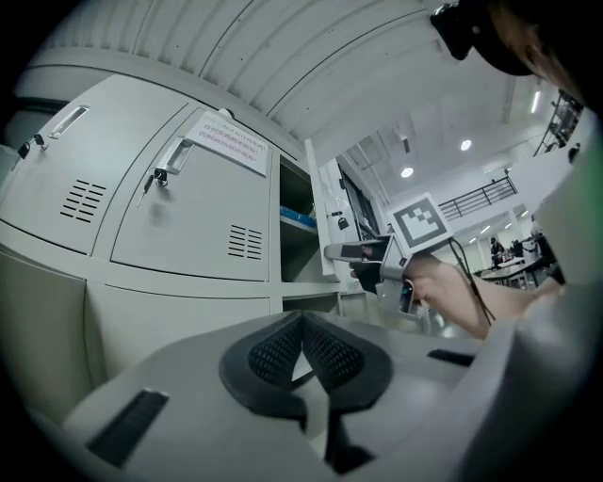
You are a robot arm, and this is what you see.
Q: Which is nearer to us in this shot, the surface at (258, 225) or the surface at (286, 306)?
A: the surface at (258, 225)
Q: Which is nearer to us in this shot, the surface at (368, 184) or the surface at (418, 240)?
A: the surface at (418, 240)
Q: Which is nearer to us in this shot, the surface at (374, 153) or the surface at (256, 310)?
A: the surface at (256, 310)
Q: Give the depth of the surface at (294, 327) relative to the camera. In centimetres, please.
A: 9.5 cm
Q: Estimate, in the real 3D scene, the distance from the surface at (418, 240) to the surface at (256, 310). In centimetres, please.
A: 26.7 cm
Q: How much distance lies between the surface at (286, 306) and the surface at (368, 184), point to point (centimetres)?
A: 560.2 cm
